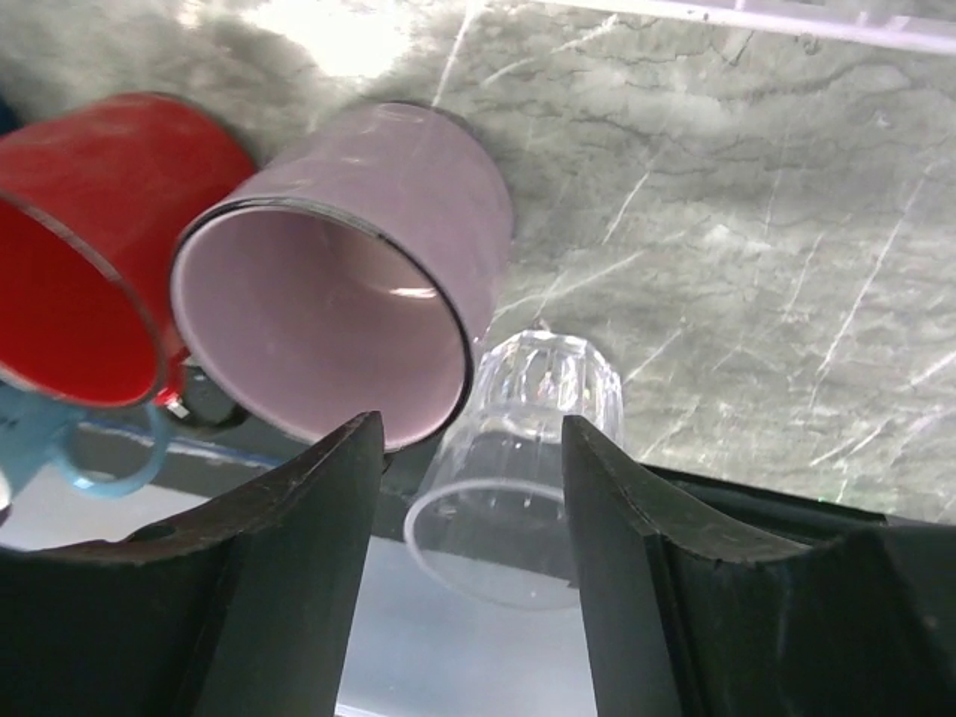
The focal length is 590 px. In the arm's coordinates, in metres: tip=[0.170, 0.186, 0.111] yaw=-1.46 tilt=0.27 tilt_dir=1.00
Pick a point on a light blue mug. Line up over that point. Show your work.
Light blue mug: pixel (38, 424)
Spot straight below the gripper: (535, 232)
Offset right in the image ~ -0.182 m
Offset up in the image ~ -0.058 m
Image right, in the arm's axes = (cos(yaw), sin(yaw)) = (cos(-1.46), sin(-1.46)) = (0.111, -0.994)
Image up, in the arm's axes = (-sin(yaw), cos(yaw)) = (0.994, 0.111)
Move = offset right * image right + offset up * image up = -0.182 * (0.111, -0.994) + (-0.058) * (0.994, 0.111) = (-0.078, 0.174) m
Target = tip + move = (0.170, 0.186) + (-0.078, 0.174) = (0.092, 0.360) m
Distance to move = sqrt((-0.078)**2 + 0.174**2) = 0.191 m
Already lined up (within 0.02 m)? 0.191 >= 0.02, so no
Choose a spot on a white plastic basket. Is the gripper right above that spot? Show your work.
White plastic basket: pixel (811, 21)
Spot straight below the gripper: (535, 232)
Offset right in the image ~ 0.077 m
Offset up in the image ~ 0.075 m
Image right, in the arm's axes = (cos(yaw), sin(yaw)) = (cos(-1.46), sin(-1.46)) = (0.111, -0.994)
Image up, in the arm's axes = (-sin(yaw), cos(yaw)) = (0.994, 0.111)
Move = offset right * image right + offset up * image up = 0.077 * (0.111, -0.994) + 0.075 * (0.994, 0.111) = (0.083, -0.068) m
Target = tip + move = (0.170, 0.186) + (0.083, -0.068) = (0.253, 0.118) m
Distance to move = sqrt(0.083**2 + (-0.068)**2) = 0.107 m
Lined up (within 0.02 m)? 0.107 >= 0.02, so no
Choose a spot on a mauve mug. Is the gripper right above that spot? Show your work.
Mauve mug: pixel (333, 290)
Spot straight below the gripper: (535, 232)
Offset right in the image ~ -0.072 m
Offset up in the image ~ -0.016 m
Image right, in the arm's axes = (cos(yaw), sin(yaw)) = (cos(-1.46), sin(-1.46)) = (0.111, -0.994)
Image up, in the arm's axes = (-sin(yaw), cos(yaw)) = (0.994, 0.111)
Move = offset right * image right + offset up * image up = -0.072 * (0.111, -0.994) + (-0.016) * (0.994, 0.111) = (-0.024, 0.070) m
Target = tip + move = (0.170, 0.186) + (-0.024, 0.070) = (0.146, 0.256) m
Distance to move = sqrt((-0.024)**2 + 0.070**2) = 0.074 m
Lined up (within 0.02 m)? 0.074 >= 0.02, so no
